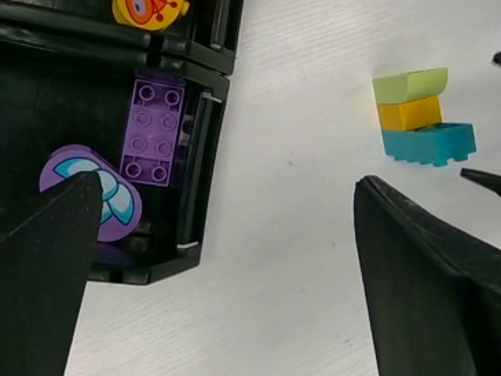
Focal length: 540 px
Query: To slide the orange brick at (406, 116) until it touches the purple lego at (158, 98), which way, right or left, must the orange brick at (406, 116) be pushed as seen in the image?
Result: left
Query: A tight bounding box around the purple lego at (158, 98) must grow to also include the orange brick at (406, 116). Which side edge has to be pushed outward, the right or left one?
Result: right
